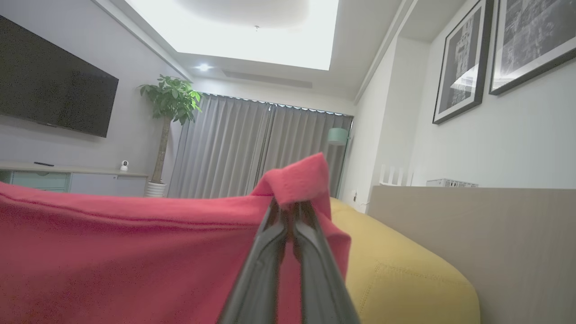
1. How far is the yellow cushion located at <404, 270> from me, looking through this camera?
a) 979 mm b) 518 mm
b
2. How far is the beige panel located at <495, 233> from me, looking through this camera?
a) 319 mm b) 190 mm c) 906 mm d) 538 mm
d
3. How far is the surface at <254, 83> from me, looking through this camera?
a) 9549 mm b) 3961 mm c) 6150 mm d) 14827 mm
b
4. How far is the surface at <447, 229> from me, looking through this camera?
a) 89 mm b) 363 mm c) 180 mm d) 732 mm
d
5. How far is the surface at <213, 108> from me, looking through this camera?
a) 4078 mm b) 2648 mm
a
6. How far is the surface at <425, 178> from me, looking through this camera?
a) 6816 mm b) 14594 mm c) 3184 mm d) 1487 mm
d
